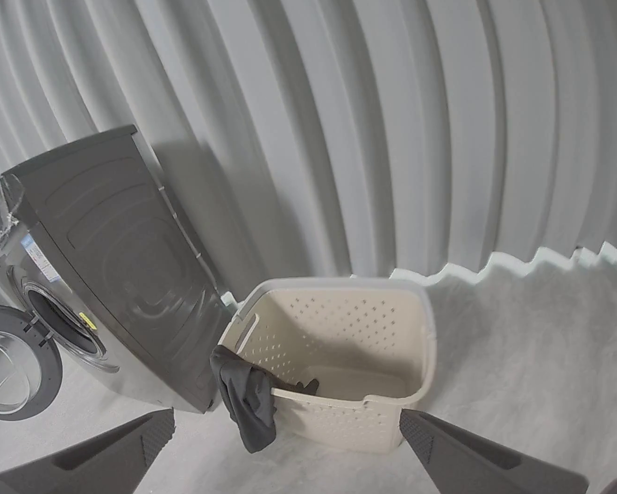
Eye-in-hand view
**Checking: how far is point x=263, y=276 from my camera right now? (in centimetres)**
It's about 101cm away.

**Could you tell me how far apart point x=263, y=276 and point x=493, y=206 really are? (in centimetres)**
Roughly 91cm.

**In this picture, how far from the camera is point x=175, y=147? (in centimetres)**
Around 74cm.

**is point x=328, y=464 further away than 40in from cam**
No

